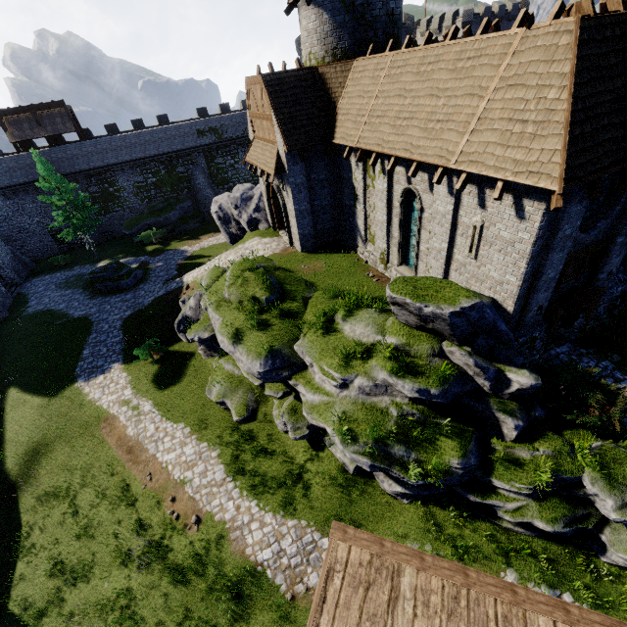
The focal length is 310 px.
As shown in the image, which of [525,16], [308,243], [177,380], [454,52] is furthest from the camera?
[308,243]

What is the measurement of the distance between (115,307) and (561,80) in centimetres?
2838

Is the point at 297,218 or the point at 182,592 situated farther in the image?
the point at 297,218

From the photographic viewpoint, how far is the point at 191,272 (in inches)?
930

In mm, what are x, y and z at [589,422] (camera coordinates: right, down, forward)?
(8790, 3482, 9992)

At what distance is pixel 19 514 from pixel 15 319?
17.9m

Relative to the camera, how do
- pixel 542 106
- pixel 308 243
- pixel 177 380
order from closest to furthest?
pixel 542 106, pixel 177 380, pixel 308 243

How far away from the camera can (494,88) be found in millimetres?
9312

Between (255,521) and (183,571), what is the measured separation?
10.00 feet

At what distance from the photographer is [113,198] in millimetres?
38031

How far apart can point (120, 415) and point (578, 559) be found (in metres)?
20.0

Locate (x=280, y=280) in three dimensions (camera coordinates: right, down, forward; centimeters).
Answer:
(-166, -166, 1584)

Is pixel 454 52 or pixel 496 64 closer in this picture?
pixel 496 64

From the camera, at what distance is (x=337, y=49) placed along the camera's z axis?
15844 millimetres

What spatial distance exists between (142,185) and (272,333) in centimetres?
3600

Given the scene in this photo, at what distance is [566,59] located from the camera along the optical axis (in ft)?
25.8

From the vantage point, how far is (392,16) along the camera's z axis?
610 inches

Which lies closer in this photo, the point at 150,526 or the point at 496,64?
the point at 496,64

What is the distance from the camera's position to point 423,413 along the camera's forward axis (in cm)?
1033

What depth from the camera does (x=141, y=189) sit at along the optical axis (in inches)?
1528

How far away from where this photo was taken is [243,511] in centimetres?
1204

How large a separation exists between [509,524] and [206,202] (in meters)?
42.9

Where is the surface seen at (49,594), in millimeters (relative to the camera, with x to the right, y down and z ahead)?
(-10323, 10975, 12258)
